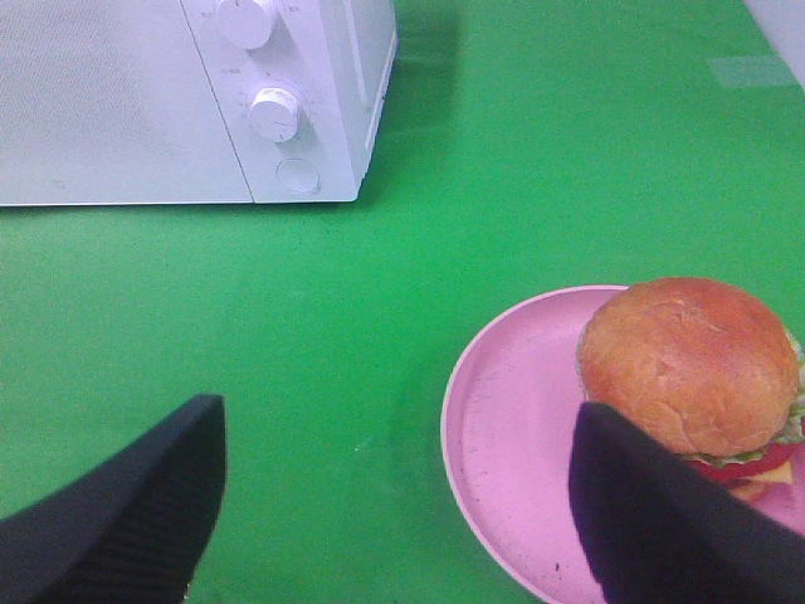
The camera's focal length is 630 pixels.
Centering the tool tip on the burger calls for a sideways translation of 137mm right.
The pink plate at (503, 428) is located 279mm from the end effector's fingertips.
